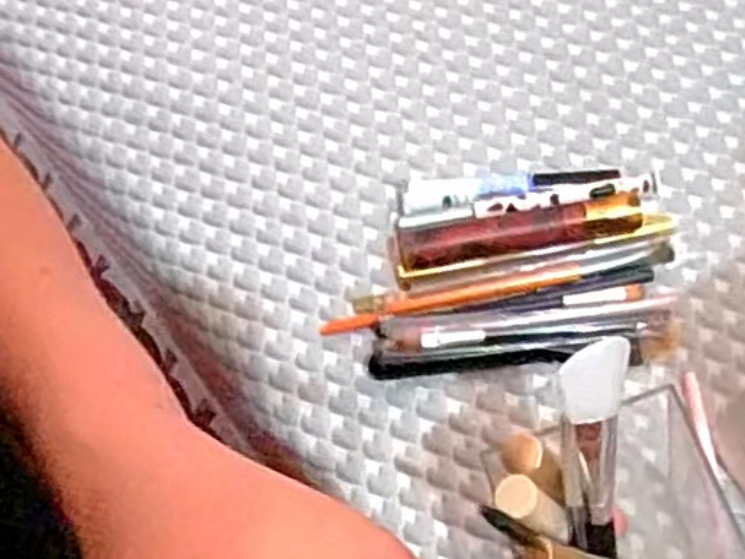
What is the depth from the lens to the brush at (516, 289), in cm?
43.5
